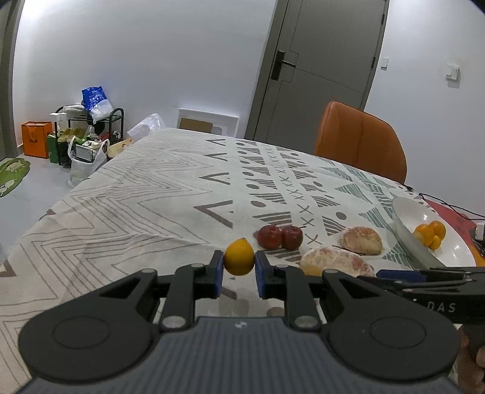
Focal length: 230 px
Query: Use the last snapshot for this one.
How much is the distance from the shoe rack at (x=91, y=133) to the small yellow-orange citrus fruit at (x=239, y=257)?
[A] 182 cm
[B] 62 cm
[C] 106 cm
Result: A
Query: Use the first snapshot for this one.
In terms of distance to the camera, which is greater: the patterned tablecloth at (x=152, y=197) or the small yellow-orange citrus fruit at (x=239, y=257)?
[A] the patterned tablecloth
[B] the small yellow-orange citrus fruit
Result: A
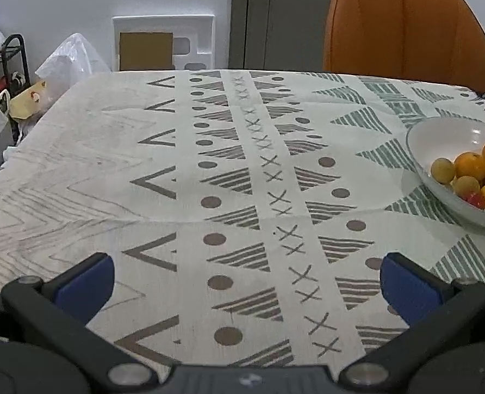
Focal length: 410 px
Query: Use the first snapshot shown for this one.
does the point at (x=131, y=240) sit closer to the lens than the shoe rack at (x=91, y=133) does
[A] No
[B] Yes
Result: B
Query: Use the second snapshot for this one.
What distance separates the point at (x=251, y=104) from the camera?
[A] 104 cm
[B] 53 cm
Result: B
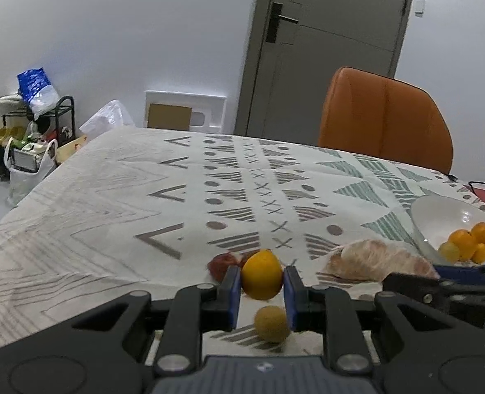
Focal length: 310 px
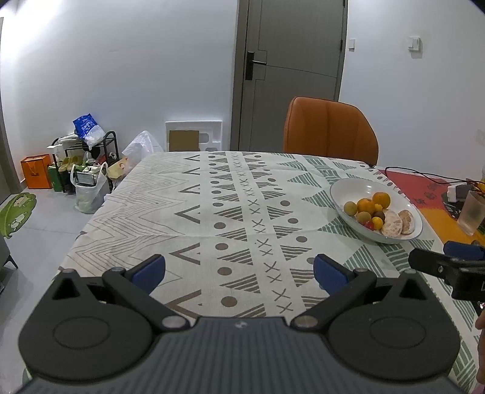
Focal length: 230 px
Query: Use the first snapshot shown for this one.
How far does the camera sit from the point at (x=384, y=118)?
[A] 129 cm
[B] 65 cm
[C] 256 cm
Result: A
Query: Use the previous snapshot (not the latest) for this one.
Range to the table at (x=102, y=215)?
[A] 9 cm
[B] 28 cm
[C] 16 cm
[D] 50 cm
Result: B
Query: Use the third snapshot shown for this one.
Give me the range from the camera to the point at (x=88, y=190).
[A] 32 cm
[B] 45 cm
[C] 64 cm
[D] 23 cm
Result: A
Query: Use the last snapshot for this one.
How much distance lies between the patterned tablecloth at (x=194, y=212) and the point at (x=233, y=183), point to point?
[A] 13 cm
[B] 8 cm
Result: A
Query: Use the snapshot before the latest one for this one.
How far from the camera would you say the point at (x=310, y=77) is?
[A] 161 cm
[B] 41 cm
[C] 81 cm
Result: A
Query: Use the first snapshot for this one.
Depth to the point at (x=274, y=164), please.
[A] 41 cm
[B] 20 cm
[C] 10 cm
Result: A
